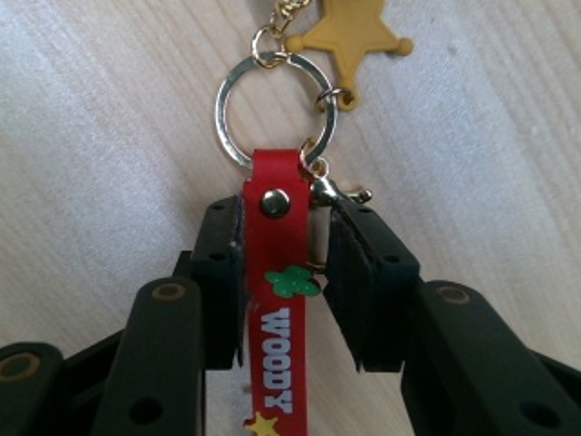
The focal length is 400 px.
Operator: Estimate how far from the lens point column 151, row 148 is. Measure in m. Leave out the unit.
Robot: 0.102
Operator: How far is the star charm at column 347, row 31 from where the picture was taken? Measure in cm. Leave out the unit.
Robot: 10.0
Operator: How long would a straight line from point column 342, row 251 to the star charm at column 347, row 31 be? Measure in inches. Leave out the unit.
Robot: 2.2
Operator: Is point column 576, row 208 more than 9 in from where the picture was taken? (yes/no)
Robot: no
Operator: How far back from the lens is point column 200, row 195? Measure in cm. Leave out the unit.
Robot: 10.8
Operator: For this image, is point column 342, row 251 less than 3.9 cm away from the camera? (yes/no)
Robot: no
